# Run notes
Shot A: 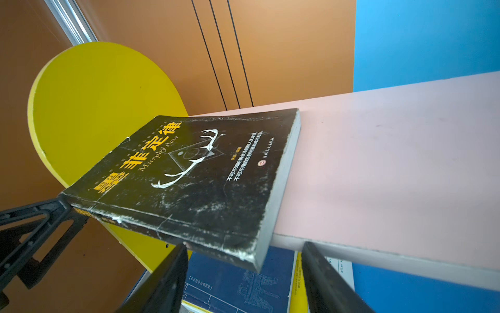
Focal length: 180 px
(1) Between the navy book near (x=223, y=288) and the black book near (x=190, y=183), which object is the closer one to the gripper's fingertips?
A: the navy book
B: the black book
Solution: B: the black book
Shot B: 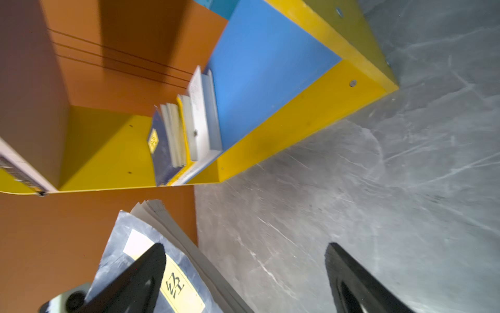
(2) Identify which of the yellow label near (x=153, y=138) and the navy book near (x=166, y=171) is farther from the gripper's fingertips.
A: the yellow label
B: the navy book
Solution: A: the yellow label
